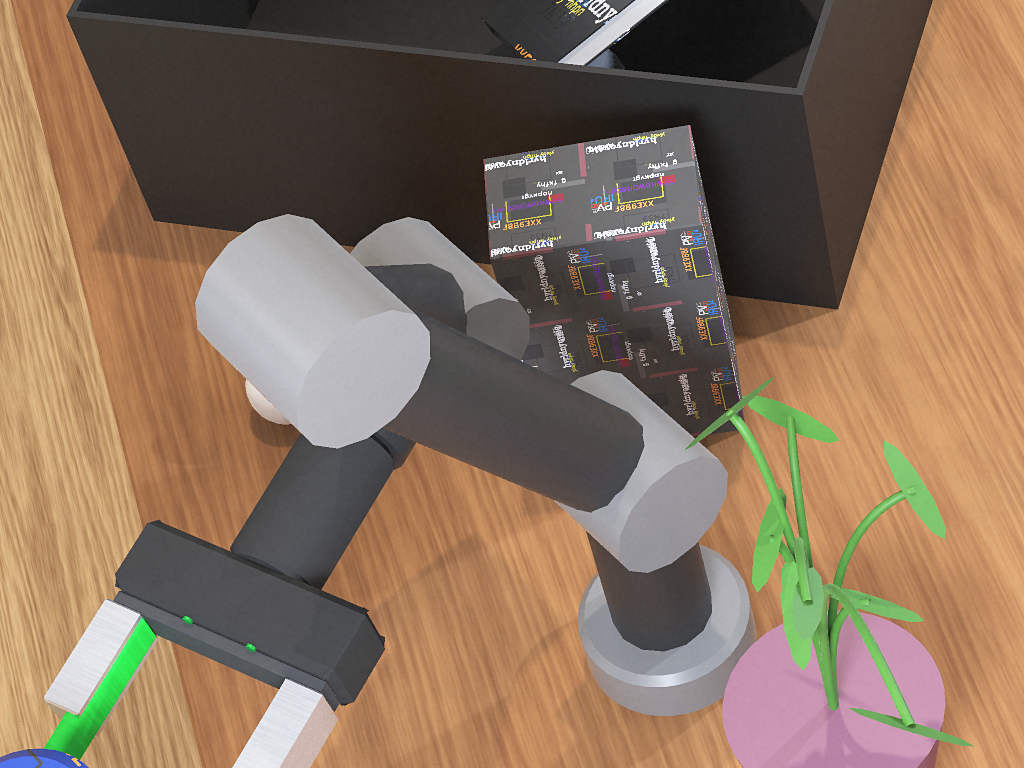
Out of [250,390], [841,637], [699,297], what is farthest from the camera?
[250,390]

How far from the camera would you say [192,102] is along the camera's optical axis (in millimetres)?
1691

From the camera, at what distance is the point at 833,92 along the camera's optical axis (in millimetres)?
1593

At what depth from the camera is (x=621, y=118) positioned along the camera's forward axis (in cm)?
159.1

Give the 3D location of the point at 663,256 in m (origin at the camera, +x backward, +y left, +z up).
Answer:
(-1.517, -0.073, 0.061)

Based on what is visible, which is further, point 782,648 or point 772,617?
point 772,617

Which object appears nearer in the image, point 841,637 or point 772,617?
point 841,637

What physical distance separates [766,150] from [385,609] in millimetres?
301

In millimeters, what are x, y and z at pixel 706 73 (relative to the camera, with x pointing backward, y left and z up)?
(-1781, -110, 175)

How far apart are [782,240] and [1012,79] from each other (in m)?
0.197

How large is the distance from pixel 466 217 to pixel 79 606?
118.6cm

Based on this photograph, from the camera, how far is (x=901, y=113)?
1.740m

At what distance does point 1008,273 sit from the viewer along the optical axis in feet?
5.449

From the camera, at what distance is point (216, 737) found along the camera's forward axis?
157.8 cm

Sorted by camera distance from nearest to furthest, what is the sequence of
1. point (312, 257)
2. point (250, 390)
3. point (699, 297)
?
point (312, 257) → point (699, 297) → point (250, 390)

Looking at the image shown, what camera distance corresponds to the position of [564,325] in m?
1.555

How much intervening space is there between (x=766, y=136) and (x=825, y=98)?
38mm

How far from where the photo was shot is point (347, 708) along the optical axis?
157.4 centimetres

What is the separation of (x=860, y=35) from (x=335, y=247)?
480 mm

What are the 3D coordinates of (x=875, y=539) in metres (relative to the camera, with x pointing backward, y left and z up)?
(-1.577, -0.181, -0.078)

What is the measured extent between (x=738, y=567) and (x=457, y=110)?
0.905 ft

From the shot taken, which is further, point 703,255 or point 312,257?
point 703,255

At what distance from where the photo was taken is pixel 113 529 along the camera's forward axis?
2839 mm
